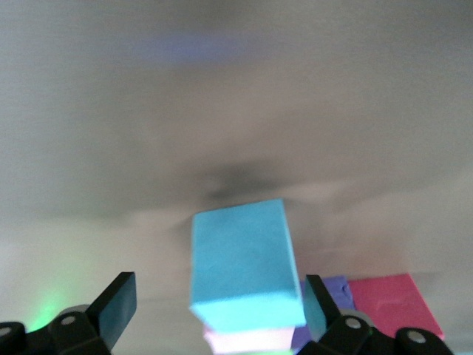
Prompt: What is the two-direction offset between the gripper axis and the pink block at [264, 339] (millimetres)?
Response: 29 mm to the right, 58 mm down

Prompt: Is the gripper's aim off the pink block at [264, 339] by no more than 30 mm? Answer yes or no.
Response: No

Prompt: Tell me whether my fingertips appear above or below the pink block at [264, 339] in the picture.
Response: Above

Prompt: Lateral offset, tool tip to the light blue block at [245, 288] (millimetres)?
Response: 14 mm to the right

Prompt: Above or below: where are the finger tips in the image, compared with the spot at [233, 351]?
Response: Above

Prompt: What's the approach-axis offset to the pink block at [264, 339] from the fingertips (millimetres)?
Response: About 40 mm

